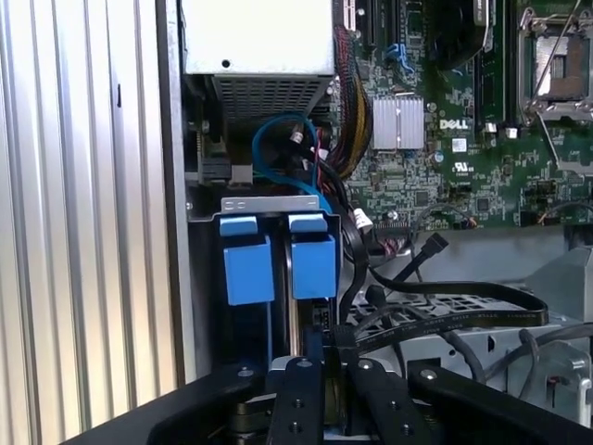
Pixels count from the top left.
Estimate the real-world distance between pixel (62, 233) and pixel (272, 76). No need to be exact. 24cm
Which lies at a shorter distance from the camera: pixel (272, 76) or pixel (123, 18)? Pixel (272, 76)
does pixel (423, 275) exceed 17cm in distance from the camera Yes
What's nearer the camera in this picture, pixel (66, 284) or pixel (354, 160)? Pixel (354, 160)
